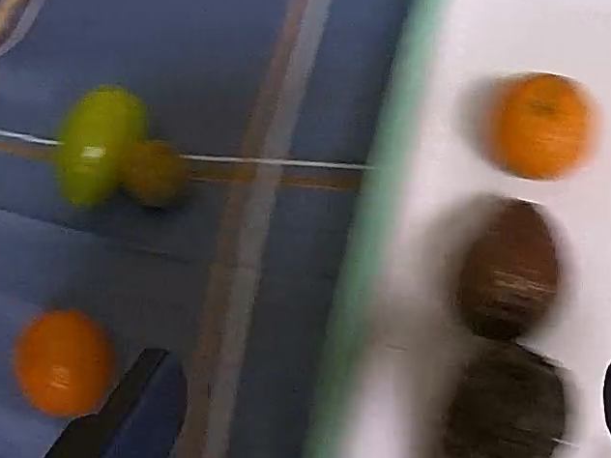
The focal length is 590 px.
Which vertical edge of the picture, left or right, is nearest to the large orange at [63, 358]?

Left.

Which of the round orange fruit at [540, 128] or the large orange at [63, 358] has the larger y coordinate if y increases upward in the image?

The round orange fruit.

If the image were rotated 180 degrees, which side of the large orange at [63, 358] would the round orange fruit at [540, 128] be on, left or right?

Left.

